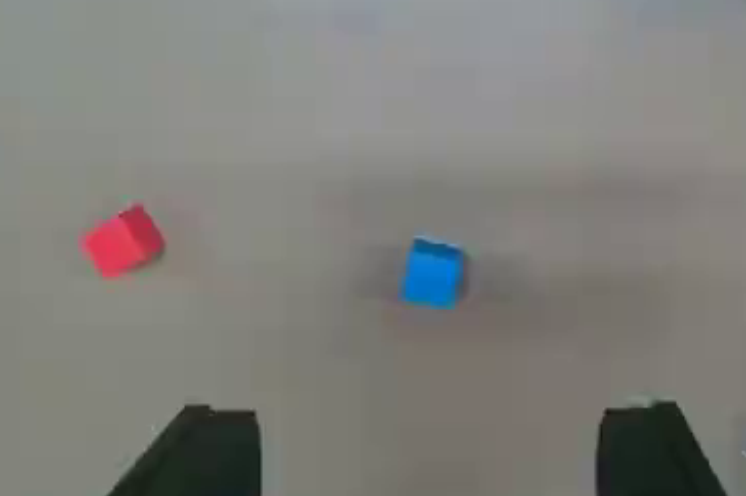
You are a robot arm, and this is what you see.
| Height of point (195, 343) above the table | 0.0 cm |
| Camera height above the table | 55.2 cm |
